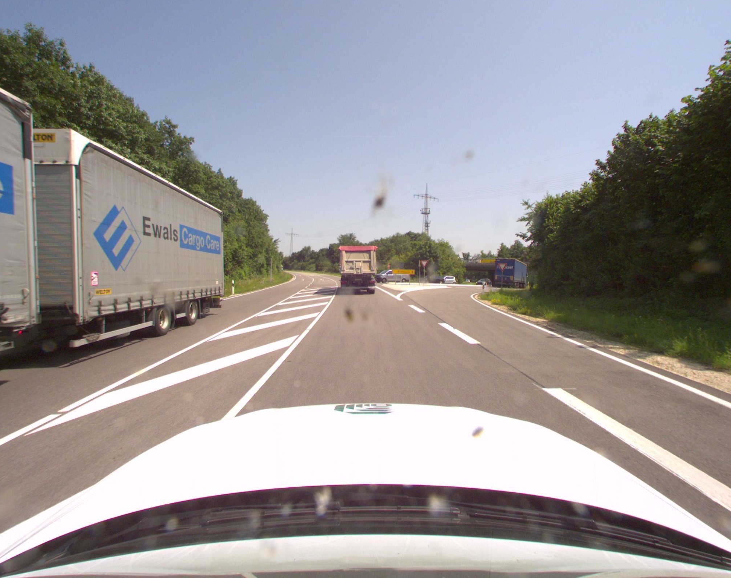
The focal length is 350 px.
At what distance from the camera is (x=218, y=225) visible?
510 inches

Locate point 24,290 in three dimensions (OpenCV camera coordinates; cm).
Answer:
(-478, 2, 484)

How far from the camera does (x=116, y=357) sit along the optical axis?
6504 millimetres

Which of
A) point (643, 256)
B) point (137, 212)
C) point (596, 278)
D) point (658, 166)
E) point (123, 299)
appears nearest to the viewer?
point (123, 299)

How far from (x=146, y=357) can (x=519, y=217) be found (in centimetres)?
3135

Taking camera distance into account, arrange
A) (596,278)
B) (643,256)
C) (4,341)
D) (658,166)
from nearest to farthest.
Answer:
(4,341) → (658,166) → (643,256) → (596,278)

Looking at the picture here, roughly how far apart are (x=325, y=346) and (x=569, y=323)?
27.2 feet

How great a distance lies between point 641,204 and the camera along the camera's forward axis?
13.7m

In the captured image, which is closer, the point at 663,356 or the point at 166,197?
the point at 663,356

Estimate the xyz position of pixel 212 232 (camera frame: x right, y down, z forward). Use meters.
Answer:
(-5.52, -2.00, 12.49)

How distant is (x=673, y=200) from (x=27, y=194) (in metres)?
16.7

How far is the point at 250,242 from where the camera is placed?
52.4m

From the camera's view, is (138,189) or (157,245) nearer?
(138,189)

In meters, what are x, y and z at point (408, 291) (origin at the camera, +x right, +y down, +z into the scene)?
(3.44, 0.14, 28.65)

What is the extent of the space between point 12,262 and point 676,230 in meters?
17.4

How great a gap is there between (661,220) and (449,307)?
7994 millimetres

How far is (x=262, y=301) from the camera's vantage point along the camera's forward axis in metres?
19.0

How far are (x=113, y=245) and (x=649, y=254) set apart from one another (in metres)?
17.7

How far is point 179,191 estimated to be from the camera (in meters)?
9.76

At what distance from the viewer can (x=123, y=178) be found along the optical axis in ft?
23.2

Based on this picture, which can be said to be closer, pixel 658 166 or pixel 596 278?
pixel 658 166

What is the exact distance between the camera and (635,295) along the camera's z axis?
1432cm

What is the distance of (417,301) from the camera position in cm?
1889
